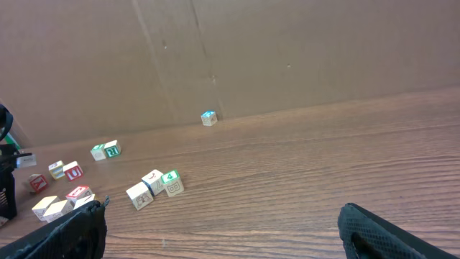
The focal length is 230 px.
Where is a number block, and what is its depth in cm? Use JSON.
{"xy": [171, 180], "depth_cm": 39.5}
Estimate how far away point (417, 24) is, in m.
0.474
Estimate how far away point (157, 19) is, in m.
0.564
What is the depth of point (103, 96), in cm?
70.2
